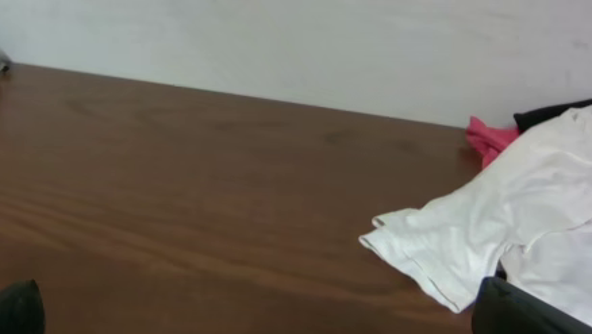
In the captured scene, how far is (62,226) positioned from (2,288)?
0.07 metres

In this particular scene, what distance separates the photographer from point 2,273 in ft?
0.97

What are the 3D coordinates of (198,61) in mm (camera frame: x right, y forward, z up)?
(-139, 606, 149)

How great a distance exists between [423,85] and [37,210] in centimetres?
48.1

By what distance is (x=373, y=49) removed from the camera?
57.8 centimetres

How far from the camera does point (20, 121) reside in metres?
0.48

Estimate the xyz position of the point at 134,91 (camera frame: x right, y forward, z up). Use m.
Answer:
(-0.226, 0.593, 0.106)

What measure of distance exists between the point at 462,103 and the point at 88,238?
493 millimetres

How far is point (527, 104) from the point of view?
1.969 ft

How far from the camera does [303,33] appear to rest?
57.4 centimetres

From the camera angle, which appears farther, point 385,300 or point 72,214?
point 72,214

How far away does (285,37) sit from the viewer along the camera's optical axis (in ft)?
1.90

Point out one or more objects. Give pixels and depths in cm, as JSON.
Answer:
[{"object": "T-shirt", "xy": [558, 218], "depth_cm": 41.6}, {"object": "red garment", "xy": [491, 135], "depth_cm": 55.6}]

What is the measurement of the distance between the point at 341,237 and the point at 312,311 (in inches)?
3.48

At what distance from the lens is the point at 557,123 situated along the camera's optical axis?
549mm

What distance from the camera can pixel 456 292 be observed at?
34.3 cm

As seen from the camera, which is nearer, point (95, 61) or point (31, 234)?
point (31, 234)
